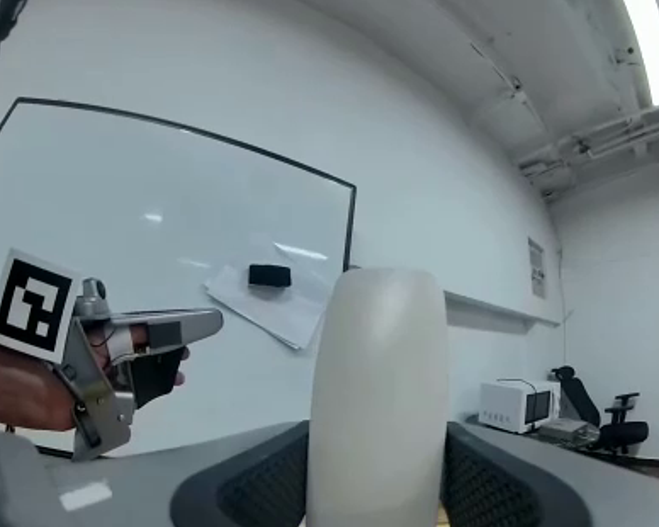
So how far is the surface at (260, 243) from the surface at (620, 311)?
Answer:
About 305.5cm.
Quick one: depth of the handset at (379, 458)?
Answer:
About 6.6cm.
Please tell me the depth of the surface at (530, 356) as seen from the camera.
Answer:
About 177.1cm.
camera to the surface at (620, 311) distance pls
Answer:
About 147.9cm.
